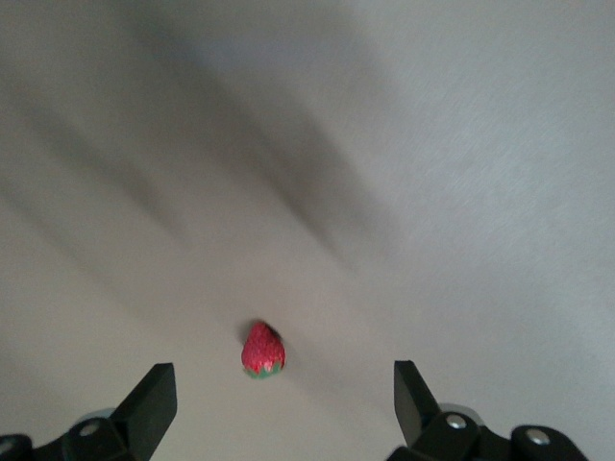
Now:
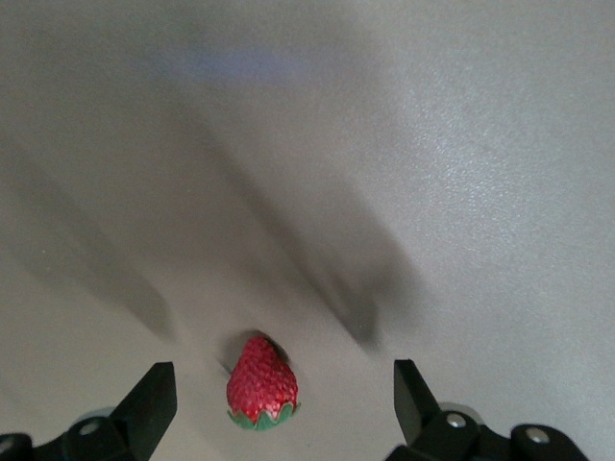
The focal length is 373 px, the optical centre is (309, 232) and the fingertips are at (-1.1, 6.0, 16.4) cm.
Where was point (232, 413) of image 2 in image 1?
[244, 369]
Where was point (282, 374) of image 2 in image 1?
[274, 344]
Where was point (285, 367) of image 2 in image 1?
[277, 340]
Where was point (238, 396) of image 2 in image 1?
[247, 359]
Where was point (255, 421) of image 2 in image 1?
[258, 372]
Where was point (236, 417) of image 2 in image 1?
[247, 371]
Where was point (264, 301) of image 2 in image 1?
[263, 301]
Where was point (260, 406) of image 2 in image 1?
[260, 364]
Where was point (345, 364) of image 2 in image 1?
[330, 338]
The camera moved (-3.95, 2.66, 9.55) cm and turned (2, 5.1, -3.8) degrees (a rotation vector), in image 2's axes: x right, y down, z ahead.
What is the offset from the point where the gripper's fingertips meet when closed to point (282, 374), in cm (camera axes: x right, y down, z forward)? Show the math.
In image 1: (274, 344)
Lens distortion: small
Corrected for the turn = (274, 344) rotated by (-2, -5.1, 3.8) degrees = (232, 356)
Disparity in x = 232 − 282 = -50 px
Pixels from centre = 232 − 309 = -77 px
Depth = (focal length × move right − pixels from centre × move ahead) / disparity = (373 × (-3.95) − (-77) × 9.55) / (-50) = (-1473.35 − (-735.35)) / (-50) = -738 / (-50) = 14.8 cm
Right of the camera = (x − centre x) × depth / focal length = (282 − 309) × 14.8 / 373 = -1.1 cm
Down from the camera = (y − centre y) × depth / focal length = (374 − 232) × 14.8 / 373 = 5.6 cm
From the fingertips = (right, down, depth) − fingertips = (-1.1, 5.6, 14.8) − (-1.1, 6.0, 16.4) = (0.0, -0.4, -1.6) cm
If I closed now, would that point be between the fingertips? yes
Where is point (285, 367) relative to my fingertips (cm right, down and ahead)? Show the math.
In image 1: (277, 340)
Lens distortion: small
Corrected for the turn = (277, 340) rotated by (-2, -5.1, 3.8) degrees = (235, 352)
Disparity in x = 235 − 285 = -50 px
Pixels from centre = 235 − 309 = -74 px
Depth = (focal length × move right − pixels from centre × move ahead) / disparity = (373 × (-3.95) − (-74) × 9.55) / (-50) = (-1473.35 − (-706.7)) / (-50) = -766.65 / (-50) = 15.3 cm
Right of the camera = (x − centre x) × depth / focal length = (285 − 309) × 15.3 / 373 = -1.0 cm
Down from the camera = (y − centre y) × depth / focal length = (367 − 232) × 15.3 / 373 = 5.5 cm
From the fingertips = (right, down, depth) − fingertips = (-1.0, 5.5, 15.3) − (-1.1, 6.0, 16.4) = (0.1, -0.5, -1.1) cm
If I closed now, would that point be between the fingertips? yes
